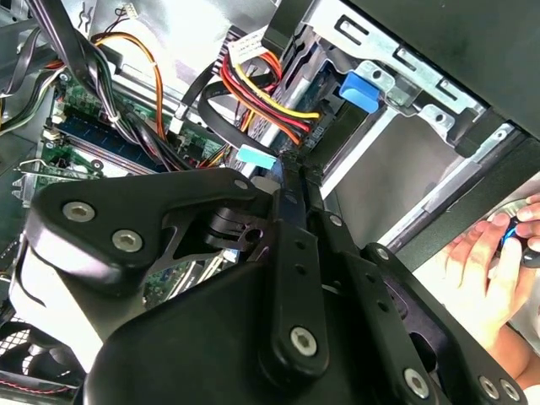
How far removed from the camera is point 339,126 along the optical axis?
153 mm

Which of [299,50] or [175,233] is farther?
[299,50]

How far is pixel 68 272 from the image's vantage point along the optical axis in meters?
0.07

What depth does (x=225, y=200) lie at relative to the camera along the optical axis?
0.340ft

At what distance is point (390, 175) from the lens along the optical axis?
0.23 metres

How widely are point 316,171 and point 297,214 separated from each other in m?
0.04

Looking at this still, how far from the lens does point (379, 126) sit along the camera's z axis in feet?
0.50

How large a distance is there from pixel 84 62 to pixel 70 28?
1.17 inches

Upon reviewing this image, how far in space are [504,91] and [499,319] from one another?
36.9 centimetres

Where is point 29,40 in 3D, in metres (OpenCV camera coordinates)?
(-0.136, -0.092, 0.188)

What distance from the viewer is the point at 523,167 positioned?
0.465 ft

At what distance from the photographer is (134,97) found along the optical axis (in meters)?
0.29

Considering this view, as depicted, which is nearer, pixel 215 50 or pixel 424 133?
pixel 424 133

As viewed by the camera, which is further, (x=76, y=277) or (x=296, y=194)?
(x=296, y=194)

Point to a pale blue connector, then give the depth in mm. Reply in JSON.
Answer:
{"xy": [255, 155], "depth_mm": 156}

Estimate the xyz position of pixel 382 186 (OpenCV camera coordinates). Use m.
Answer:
(0.079, -0.010, 0.233)

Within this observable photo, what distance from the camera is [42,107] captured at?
296mm

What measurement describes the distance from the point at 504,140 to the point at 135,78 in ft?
0.89
